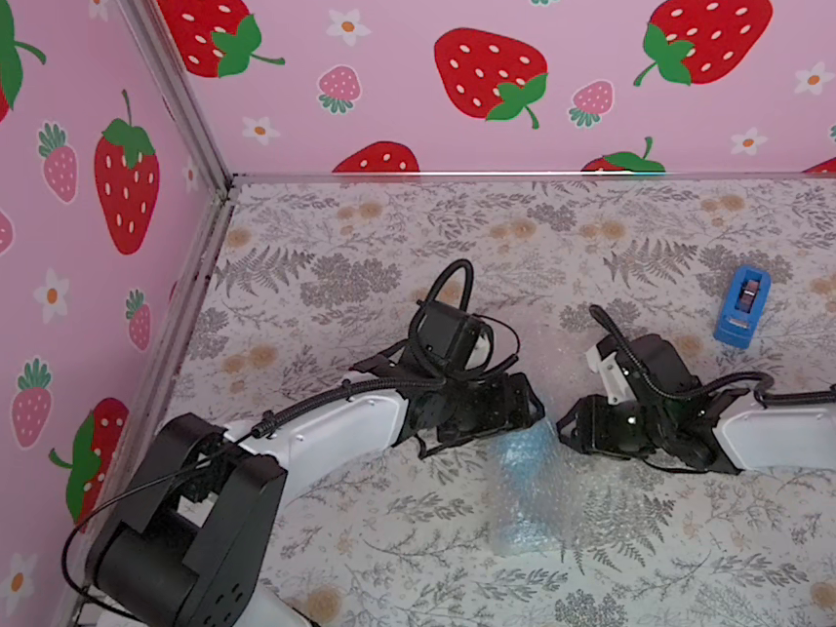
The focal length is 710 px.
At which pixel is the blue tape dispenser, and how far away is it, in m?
(744, 305), 1.028 m
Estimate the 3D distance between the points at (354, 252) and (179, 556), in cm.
71.4
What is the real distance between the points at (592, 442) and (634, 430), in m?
0.050
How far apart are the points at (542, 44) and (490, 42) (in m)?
0.080
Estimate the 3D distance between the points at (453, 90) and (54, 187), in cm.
56.8
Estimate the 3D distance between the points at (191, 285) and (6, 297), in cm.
34.4
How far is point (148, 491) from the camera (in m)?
0.468
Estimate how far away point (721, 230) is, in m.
1.170
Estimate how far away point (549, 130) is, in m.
1.200
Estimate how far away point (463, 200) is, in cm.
121.5
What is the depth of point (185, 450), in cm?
47.3
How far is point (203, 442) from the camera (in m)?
0.476
